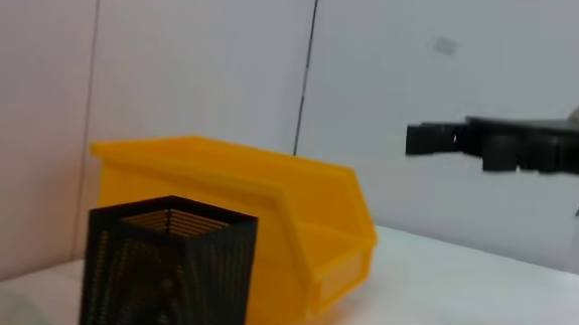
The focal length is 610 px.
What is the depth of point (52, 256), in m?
0.561
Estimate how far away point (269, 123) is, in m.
0.850
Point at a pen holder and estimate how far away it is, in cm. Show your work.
Pixel: (167, 299)
Edge pixels: (82, 290), (246, 306)
Span in the image = √((246 - 82)² + (306 - 290)²) = 165 px
Actual span ≈ 9.5 cm
Depth = focal length × actual span / span in the image = 610 × 9.5 / 165 = 35.1 cm
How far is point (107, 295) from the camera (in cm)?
34.3
